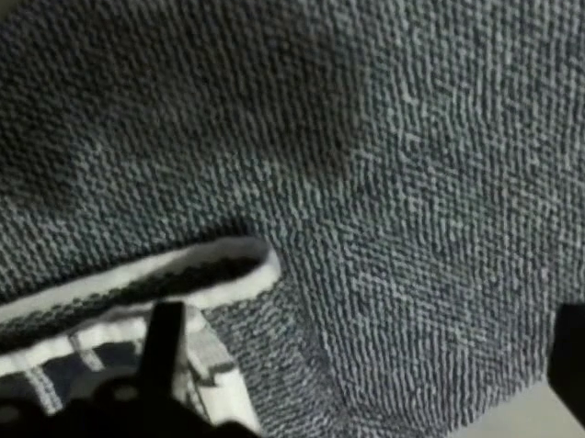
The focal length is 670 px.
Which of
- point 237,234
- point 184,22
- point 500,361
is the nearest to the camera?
point 184,22

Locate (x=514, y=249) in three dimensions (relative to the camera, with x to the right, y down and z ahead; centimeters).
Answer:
(8.1, 1.1, 25.3)

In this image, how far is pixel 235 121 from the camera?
0.210 m

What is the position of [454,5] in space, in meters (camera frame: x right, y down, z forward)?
(0.048, -0.063, 0.207)

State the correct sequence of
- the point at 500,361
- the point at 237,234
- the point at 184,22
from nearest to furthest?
1. the point at 184,22
2. the point at 237,234
3. the point at 500,361

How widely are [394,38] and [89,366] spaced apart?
146 mm

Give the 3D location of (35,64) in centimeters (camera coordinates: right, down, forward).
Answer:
(-7.6, -4.6, 19.7)

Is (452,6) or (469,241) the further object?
(469,241)

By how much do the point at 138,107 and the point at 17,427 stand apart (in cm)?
12.2

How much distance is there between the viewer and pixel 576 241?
0.842 ft

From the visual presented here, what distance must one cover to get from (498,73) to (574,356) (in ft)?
0.337

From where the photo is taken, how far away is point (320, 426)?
0.884 ft

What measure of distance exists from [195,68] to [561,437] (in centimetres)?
25.8

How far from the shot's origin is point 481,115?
8.98 inches

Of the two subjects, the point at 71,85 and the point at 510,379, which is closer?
the point at 71,85

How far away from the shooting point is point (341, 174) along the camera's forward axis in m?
0.227

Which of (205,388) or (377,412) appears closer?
(205,388)

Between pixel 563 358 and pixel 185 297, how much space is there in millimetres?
109

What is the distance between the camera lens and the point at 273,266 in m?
0.209

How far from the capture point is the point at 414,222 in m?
0.240

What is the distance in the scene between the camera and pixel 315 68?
20.6cm

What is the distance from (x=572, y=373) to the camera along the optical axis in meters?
0.154
